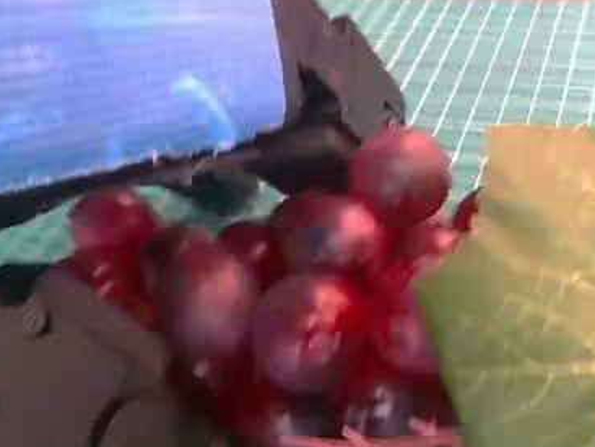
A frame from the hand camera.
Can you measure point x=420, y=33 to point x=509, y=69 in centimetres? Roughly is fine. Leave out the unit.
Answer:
5
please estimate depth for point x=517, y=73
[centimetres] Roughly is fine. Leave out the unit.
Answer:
24
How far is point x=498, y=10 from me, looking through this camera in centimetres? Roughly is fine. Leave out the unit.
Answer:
28
